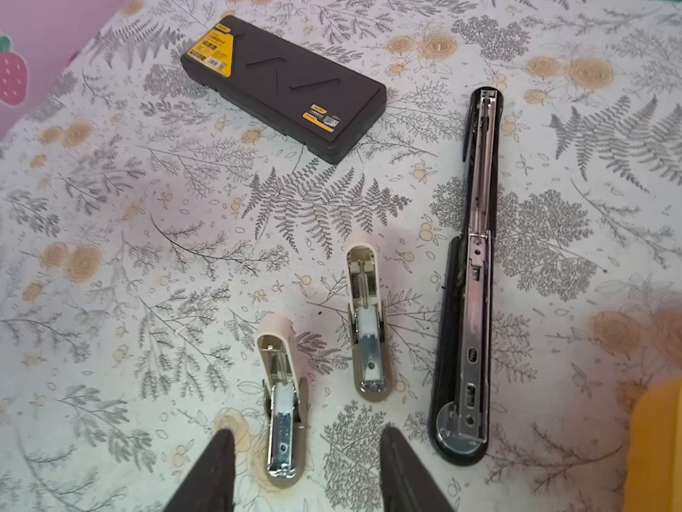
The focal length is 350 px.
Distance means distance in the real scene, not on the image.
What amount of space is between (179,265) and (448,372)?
245mm

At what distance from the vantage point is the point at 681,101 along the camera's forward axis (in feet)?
1.109

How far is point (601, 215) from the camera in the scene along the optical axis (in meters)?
0.302

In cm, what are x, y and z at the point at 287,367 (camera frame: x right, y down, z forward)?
(-3.8, 7.3, 24.7)

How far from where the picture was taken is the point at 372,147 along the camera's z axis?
0.354 metres

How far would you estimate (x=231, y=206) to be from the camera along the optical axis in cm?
34.2

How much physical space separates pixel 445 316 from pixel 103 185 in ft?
1.230

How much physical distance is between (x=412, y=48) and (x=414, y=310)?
0.937 ft

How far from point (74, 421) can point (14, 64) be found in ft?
1.635

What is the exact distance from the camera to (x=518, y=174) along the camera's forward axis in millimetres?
325

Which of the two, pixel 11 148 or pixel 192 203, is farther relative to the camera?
pixel 11 148

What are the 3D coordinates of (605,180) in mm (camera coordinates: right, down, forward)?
(217, -59, 314)

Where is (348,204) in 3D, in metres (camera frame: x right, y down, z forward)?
(0.005, -0.045, 0.329)

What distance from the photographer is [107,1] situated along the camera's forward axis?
554 millimetres

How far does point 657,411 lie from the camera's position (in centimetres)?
20.7

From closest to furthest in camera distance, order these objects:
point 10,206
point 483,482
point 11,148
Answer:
point 483,482 → point 10,206 → point 11,148

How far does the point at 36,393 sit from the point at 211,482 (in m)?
0.324

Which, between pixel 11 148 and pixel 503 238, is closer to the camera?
pixel 503 238

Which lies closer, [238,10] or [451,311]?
[451,311]

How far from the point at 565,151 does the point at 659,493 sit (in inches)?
9.59

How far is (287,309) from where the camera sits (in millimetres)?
294

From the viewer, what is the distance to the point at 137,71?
446 mm

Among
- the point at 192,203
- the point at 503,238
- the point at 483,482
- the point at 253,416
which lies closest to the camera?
the point at 483,482
